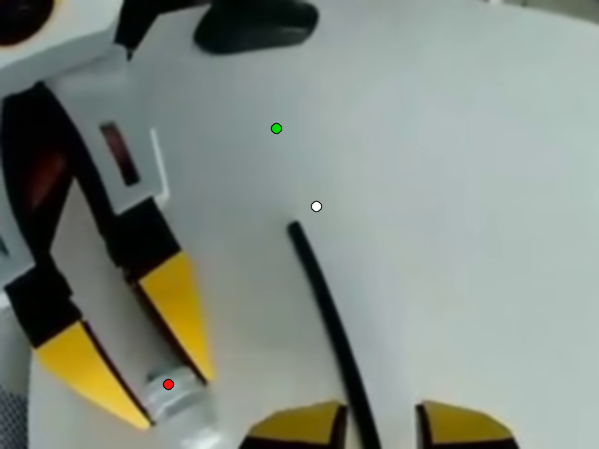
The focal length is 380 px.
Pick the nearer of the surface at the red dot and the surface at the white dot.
the surface at the red dot
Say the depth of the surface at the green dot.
~217 mm
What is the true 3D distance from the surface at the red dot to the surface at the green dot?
~151 mm
